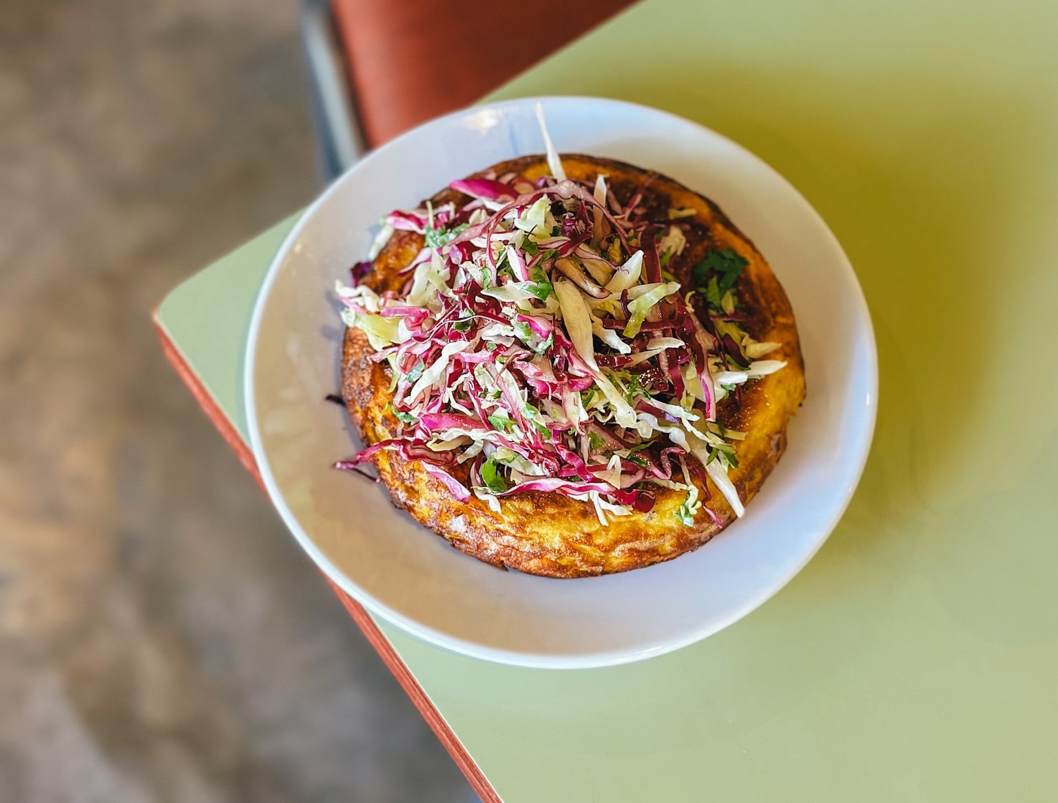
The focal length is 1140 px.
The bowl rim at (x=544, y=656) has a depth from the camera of 432 mm.
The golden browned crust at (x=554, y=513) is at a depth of 428 mm.
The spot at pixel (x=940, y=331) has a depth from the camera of 507 mm.
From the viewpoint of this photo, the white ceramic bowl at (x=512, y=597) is 451 mm away.
